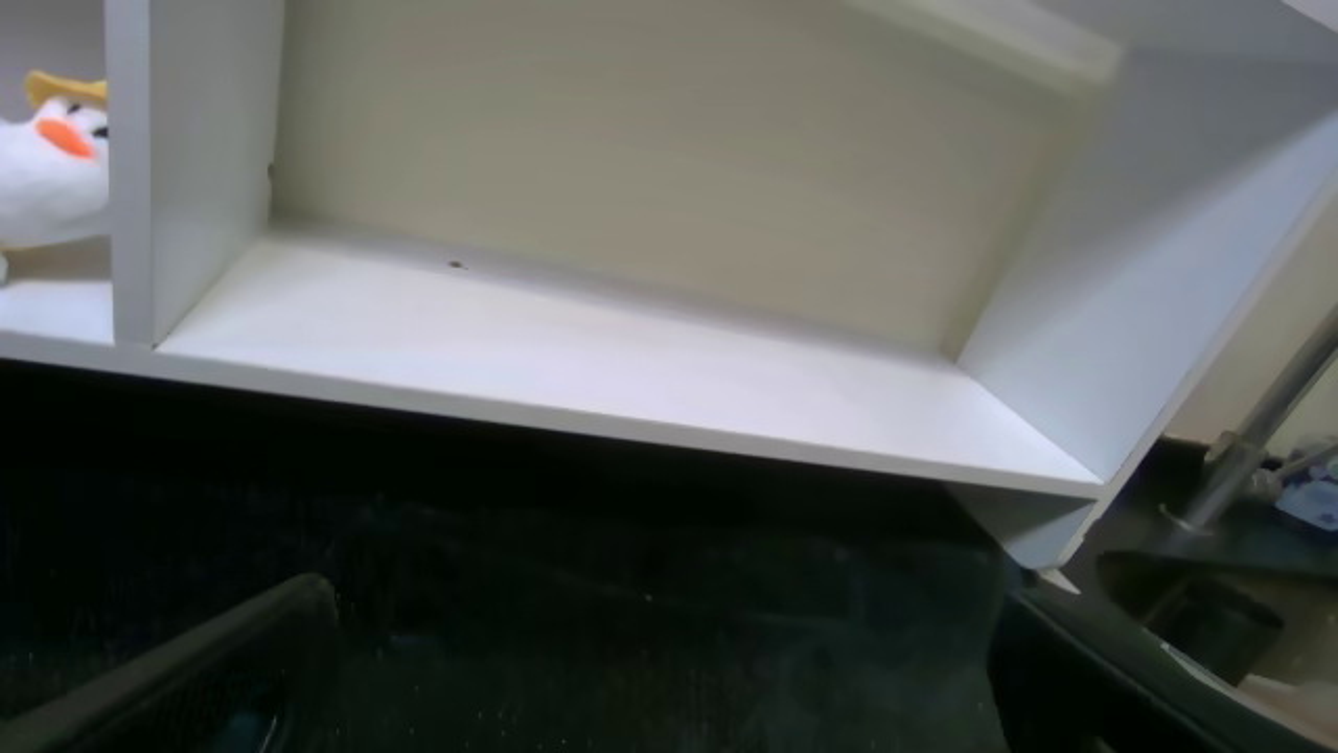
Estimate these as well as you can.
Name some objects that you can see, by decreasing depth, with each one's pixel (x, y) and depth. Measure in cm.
- metal faucet: [1232, 465], 61.5 cm
- white plush duck: [53, 164], 25.8 cm

